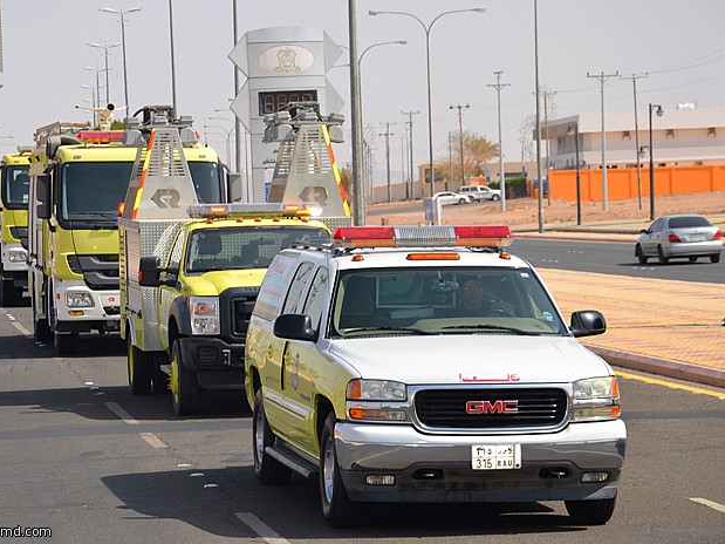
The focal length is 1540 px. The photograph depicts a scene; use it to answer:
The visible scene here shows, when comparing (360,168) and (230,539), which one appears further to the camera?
(360,168)

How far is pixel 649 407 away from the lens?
49.8ft

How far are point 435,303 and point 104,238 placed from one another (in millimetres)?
13046

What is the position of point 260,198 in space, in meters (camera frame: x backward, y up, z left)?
(-31.86, 1.52, 2.11)

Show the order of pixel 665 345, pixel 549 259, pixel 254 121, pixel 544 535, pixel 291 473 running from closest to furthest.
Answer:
pixel 544 535
pixel 291 473
pixel 665 345
pixel 254 121
pixel 549 259

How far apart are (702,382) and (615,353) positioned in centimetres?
256

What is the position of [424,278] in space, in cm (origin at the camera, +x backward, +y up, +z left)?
(-1036, -4, -42)

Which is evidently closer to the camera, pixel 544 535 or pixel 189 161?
pixel 544 535

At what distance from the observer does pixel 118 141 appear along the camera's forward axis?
23515mm

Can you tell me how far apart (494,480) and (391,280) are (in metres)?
1.94

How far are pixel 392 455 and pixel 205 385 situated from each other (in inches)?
256

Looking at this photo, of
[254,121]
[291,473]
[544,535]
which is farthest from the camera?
[254,121]

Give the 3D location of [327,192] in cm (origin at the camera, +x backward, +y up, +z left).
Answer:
(-2018, 104, 46)

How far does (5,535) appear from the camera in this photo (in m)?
9.59

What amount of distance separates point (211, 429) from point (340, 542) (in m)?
5.57

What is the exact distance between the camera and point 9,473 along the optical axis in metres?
12.1

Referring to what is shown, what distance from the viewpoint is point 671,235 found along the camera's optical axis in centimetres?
4439

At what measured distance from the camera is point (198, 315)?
1532cm

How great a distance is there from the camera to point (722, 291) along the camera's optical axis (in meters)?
30.7

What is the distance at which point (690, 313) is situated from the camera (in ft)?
82.2

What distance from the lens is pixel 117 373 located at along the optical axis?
66.7ft

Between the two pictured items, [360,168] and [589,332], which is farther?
[360,168]

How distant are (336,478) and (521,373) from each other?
1281mm
